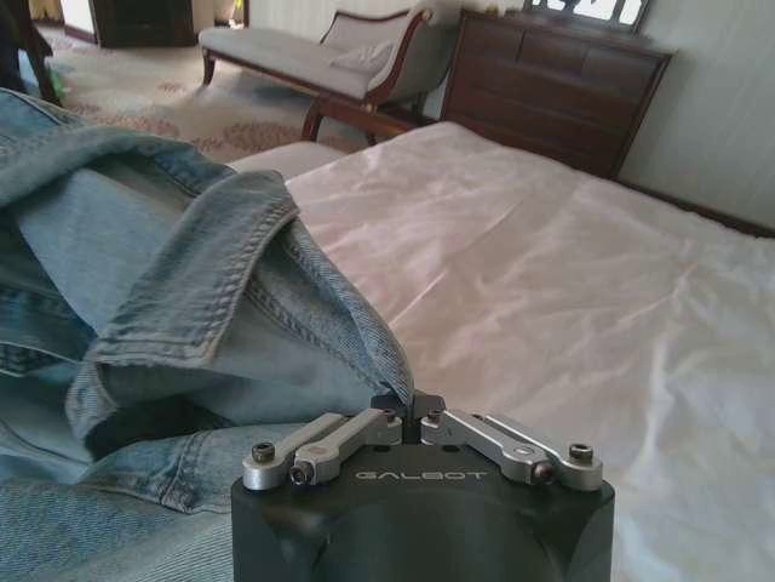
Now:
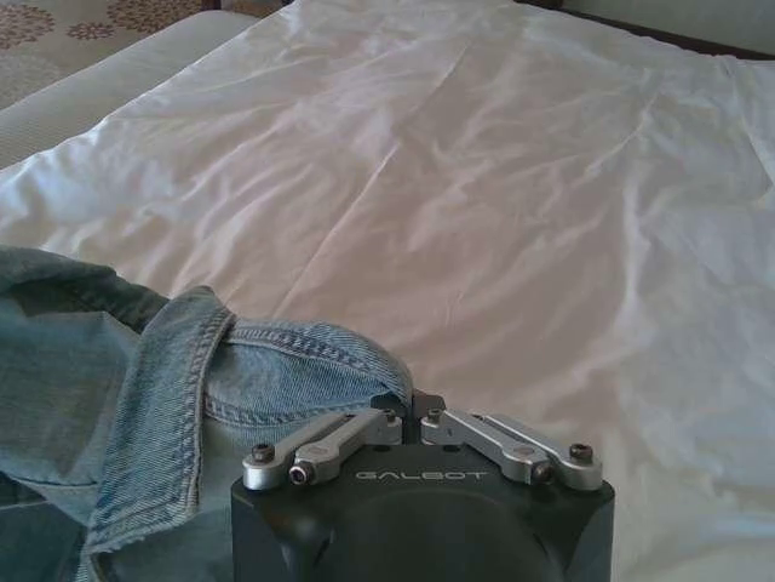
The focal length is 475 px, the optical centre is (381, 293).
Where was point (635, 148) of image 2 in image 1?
[669, 309]
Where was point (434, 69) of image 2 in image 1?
[488, 215]
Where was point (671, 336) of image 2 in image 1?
[688, 494]
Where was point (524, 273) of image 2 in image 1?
[545, 406]
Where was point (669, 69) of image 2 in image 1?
[710, 244]
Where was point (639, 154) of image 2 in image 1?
[673, 315]
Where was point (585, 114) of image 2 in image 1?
[623, 272]
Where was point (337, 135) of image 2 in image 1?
[393, 256]
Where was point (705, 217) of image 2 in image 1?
[734, 384]
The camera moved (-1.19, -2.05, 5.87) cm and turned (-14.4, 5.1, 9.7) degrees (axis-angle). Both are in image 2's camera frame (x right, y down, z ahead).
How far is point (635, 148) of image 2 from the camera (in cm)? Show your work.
Match in image 1: (669, 309)
Lens distortion: small
With the camera's turn undone = (669, 309) rotated by (14.4, -5.1, -9.7) degrees = (612, 145)
Disparity in x = 612 − 635 = -23 px
Pixels from centre = 612 − 381 = 231 px
Depth = (focal length × move right − pixels from centre × move ahead) / disparity = (475 × (-1.19) − 231 × 5.87) / (-23) = (-565.25 − 1355.97) / (-23) = -1921.22 / (-23) = 83.5 cm
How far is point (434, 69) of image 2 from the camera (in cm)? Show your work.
Match in image 1: (488, 215)
Lens distortion: small
With the camera's turn undone = (488, 215) rotated by (14.4, -5.1, -9.7) degrees = (425, 72)
Disparity in x = 425 − 434 = -9 px, too small to triangulate
Estimated depth ≈ 92.4 cm
